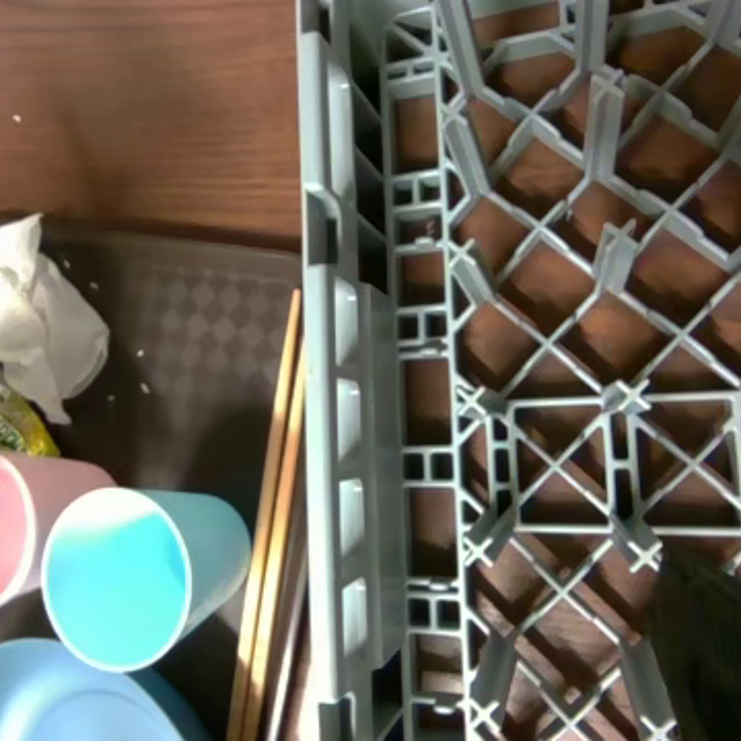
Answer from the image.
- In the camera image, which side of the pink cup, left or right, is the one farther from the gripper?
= left
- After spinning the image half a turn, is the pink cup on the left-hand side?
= no
